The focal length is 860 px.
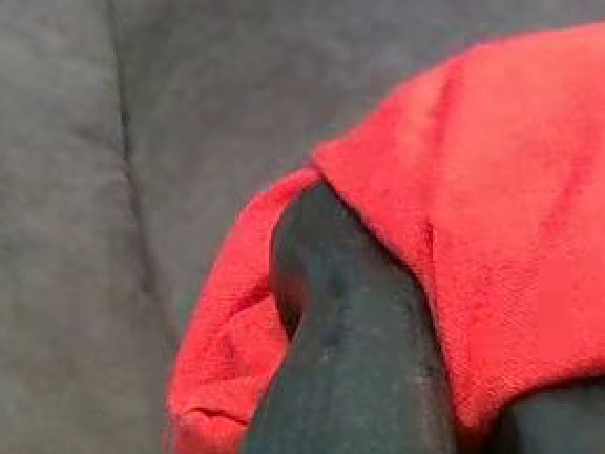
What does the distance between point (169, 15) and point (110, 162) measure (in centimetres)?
18.4

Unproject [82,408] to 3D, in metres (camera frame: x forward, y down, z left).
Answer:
(0.338, 0.069, 0.084)

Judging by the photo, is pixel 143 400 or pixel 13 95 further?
pixel 13 95

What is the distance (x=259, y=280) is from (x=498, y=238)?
0.159 feet

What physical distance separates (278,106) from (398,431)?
45.7 cm

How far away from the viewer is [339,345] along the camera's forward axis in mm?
63

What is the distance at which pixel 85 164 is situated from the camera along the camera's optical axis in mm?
437

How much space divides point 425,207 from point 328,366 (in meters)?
0.02

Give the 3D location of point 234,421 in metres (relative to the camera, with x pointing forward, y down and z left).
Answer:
(0.097, 0.022, 0.007)

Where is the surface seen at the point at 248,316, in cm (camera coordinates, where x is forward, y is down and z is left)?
(10.9, 1.1, 0.7)

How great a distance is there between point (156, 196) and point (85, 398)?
0.566 ft

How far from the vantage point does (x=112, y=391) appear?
1.160 ft

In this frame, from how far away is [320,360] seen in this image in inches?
2.46

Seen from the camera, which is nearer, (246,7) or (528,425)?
(528,425)

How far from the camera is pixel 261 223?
114 millimetres

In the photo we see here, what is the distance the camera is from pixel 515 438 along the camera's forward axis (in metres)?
0.06

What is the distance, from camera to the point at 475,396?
6.3 centimetres

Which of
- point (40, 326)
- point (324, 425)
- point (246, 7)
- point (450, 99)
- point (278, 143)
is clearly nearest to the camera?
point (324, 425)

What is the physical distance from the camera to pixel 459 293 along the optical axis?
66 mm

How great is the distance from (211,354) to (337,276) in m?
0.05

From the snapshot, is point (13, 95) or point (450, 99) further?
point (13, 95)

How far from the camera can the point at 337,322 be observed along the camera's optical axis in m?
0.07

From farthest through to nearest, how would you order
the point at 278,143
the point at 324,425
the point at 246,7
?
the point at 246,7 → the point at 278,143 → the point at 324,425
